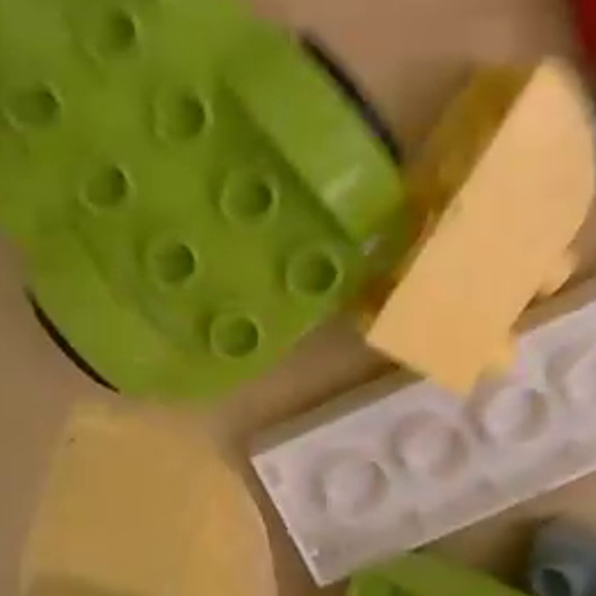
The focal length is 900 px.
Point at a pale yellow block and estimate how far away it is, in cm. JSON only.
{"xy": [508, 165], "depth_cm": 13.2}
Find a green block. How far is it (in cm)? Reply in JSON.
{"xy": [26, 17], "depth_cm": 13.0}
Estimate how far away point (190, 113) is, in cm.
13.5
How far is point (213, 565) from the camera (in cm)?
6.4
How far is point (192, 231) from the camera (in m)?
0.141
